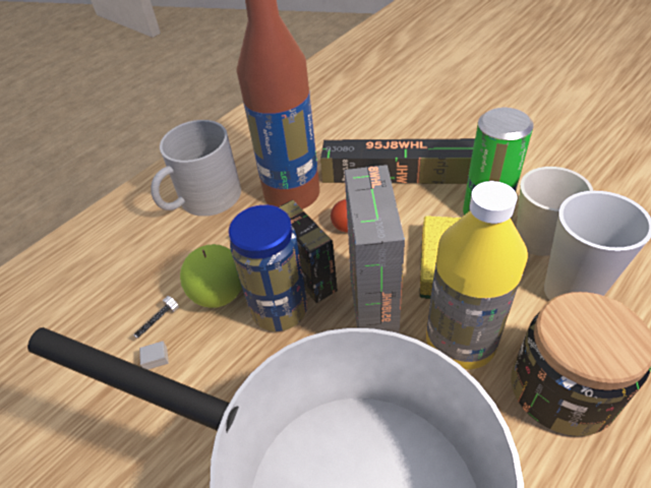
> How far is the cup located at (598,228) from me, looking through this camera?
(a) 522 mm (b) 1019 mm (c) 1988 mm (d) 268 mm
a
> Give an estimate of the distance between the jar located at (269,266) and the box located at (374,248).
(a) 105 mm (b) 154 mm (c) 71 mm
a
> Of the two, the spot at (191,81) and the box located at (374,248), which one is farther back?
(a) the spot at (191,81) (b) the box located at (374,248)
a
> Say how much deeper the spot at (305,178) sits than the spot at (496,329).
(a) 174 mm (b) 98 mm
a
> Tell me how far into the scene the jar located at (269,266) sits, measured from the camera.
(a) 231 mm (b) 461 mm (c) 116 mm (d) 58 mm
b
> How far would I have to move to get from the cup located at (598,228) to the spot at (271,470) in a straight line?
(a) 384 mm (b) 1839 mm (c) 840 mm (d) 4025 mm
a
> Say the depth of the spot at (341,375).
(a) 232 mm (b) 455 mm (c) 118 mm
b
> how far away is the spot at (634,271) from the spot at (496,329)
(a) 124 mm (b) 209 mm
b
